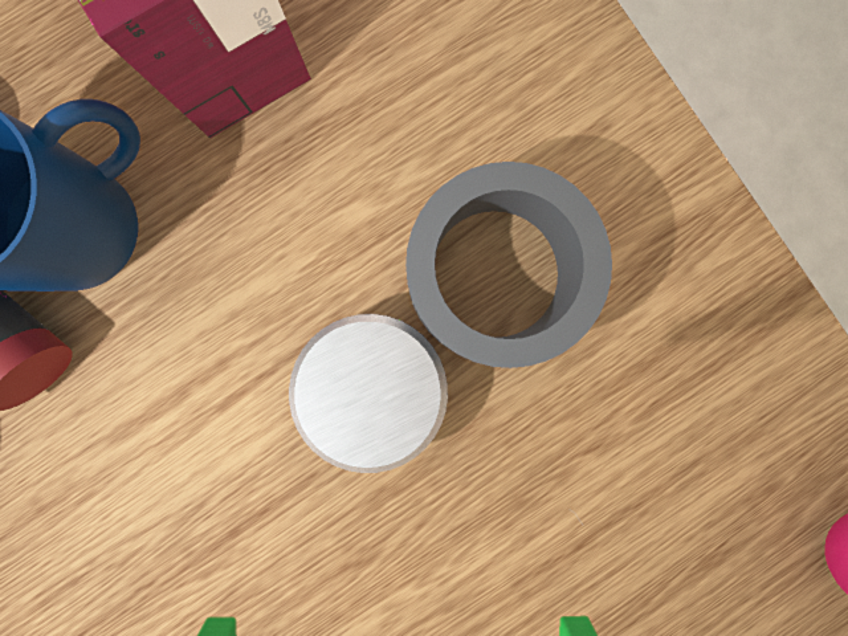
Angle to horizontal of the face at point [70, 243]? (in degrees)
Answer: 88°
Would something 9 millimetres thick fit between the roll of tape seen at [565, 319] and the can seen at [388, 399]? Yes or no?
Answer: no
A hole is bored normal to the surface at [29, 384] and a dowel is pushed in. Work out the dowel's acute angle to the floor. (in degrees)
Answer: 0°
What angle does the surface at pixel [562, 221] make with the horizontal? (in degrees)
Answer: 89°
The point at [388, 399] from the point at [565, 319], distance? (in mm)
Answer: 100 millimetres
